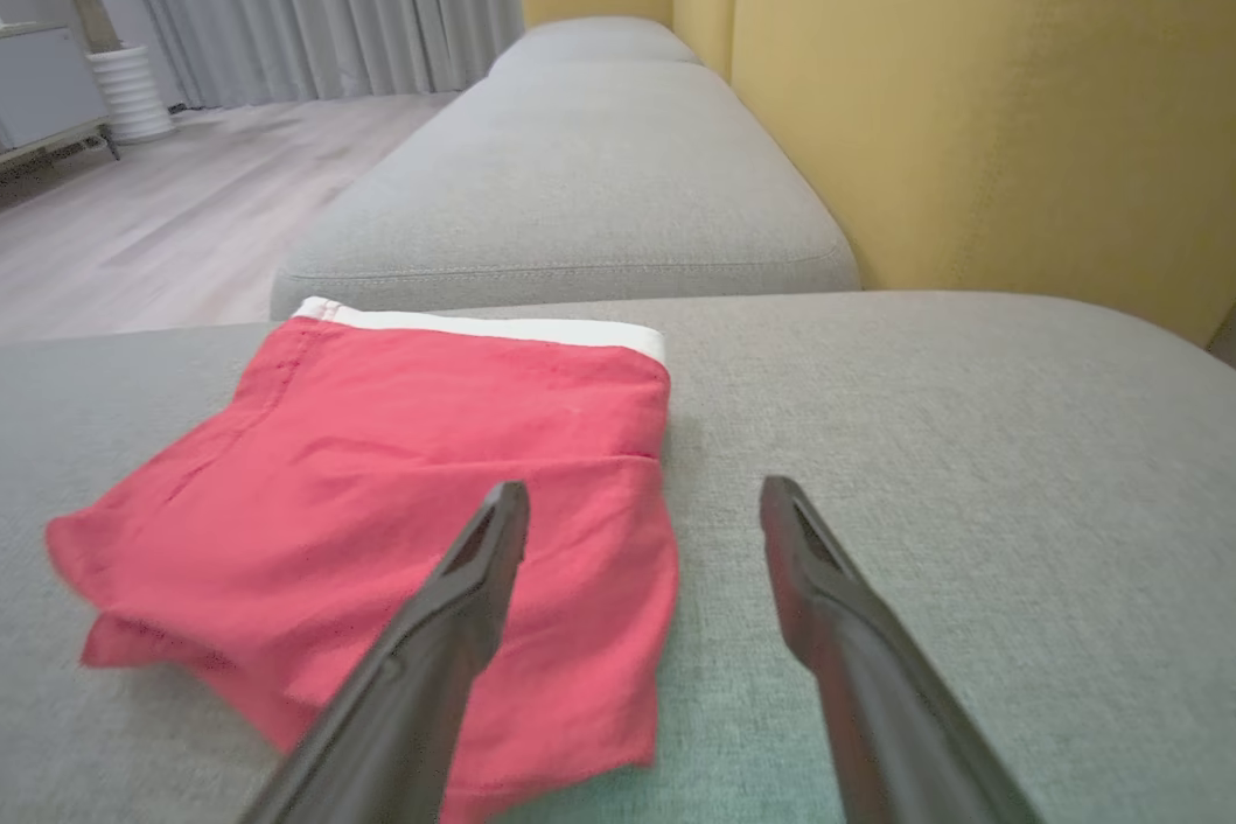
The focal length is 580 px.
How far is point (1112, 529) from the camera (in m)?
0.200
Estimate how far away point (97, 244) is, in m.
1.531
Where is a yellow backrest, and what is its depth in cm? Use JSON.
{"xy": [996, 137], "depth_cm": 42.5}
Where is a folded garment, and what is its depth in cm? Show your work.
Position in the image: (399, 496)
Edges: (47, 531), (676, 585)
Apparent size = √((676 − 47)² + (585 − 531)²) = 631 px
Actual size ≈ 17.4 cm
Depth = focal length × actual size ÷ apparent size = 580 × 17.4 ÷ 631 = 16.0 cm
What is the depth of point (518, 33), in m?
2.957
